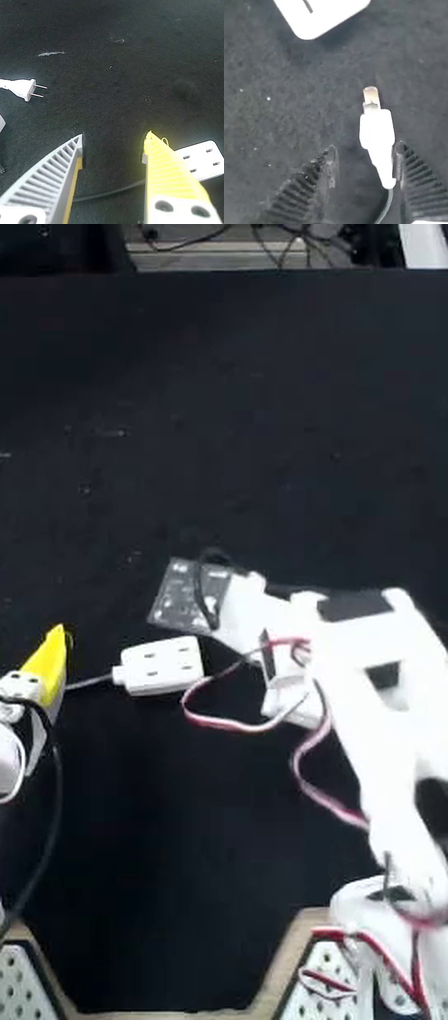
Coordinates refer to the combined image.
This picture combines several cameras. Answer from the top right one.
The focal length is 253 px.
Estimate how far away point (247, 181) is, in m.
0.126
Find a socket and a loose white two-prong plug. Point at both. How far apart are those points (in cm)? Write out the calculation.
Socket: pixel (320, 6), depth ≈ 8.3 cm
Loose white two-prong plug: pixel (376, 136), depth ≈ 11.3 cm
Difference in the image plane ≈ 4.8 cm
Depth difference = 11.3 - 8.3 = 3.0 cm
Straight-line distance = √(difference in the image plane² + depth difference²) = √(4.8² + 3.0²) = 5.7 cm
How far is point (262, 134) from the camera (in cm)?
11.9
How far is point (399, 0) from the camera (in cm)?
10.6
